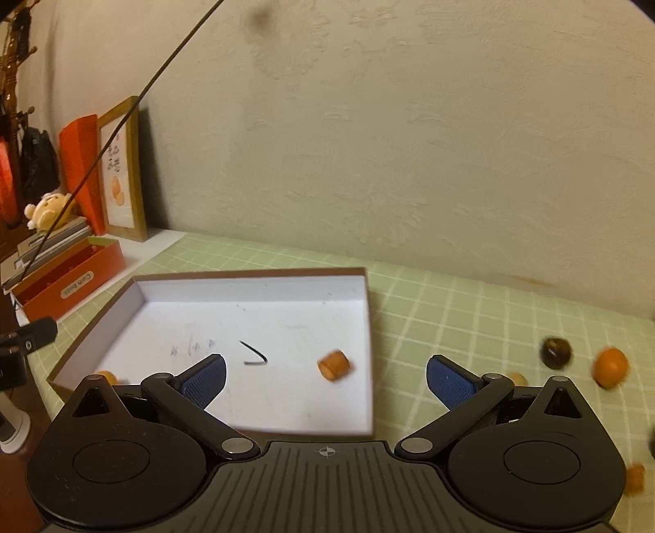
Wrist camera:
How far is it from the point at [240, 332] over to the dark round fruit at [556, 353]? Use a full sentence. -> The actual distance between the point at [240, 332] and the dark round fruit at [556, 353] is close to 0.343 metres.
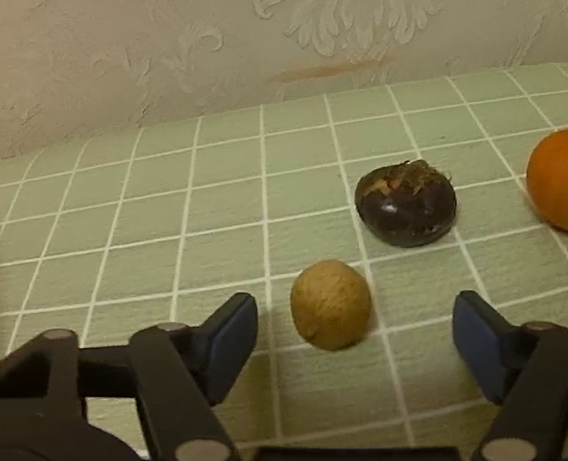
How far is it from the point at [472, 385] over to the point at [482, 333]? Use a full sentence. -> The actual distance between the point at [472, 385] and the point at [482, 333] is close to 0.043 metres.
